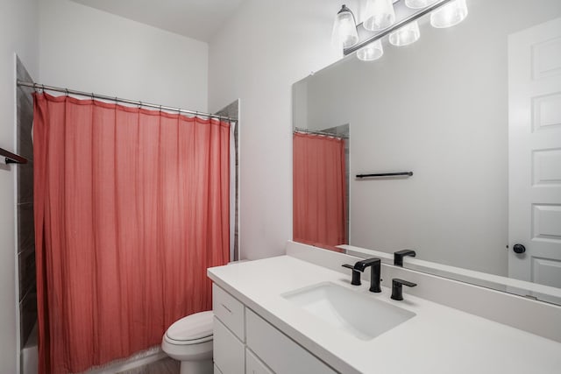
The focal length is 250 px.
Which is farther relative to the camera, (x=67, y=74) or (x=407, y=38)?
(x=67, y=74)

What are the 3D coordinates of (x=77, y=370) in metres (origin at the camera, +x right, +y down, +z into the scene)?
(-1.26, 1.14, 1.57)

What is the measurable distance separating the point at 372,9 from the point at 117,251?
6.51 feet

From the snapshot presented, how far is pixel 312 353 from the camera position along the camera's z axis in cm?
67

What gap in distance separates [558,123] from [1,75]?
2.11m

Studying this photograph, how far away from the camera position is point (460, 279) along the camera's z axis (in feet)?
2.80

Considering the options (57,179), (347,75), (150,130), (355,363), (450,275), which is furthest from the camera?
(150,130)

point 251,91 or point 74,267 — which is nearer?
point 74,267

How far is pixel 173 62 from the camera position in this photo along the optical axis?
8.26ft

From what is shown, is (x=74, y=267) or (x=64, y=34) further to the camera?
(x=64, y=34)

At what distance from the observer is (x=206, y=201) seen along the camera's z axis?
202cm

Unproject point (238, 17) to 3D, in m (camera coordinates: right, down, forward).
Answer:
(-0.35, -1.41, 2.11)

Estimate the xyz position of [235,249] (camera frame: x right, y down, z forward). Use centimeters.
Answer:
(-39, 54, 219)

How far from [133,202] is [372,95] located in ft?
5.37

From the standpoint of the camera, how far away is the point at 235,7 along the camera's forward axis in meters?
2.12

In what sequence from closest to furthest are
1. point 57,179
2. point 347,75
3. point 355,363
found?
1. point 355,363
2. point 347,75
3. point 57,179

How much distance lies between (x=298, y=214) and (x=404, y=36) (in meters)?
1.01

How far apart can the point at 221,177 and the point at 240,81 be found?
2.65ft

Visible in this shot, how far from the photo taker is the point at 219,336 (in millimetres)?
1189

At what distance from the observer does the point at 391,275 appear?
3.41 feet

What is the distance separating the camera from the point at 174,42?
251cm

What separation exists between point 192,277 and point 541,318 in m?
1.90

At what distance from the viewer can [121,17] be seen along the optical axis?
2.24m
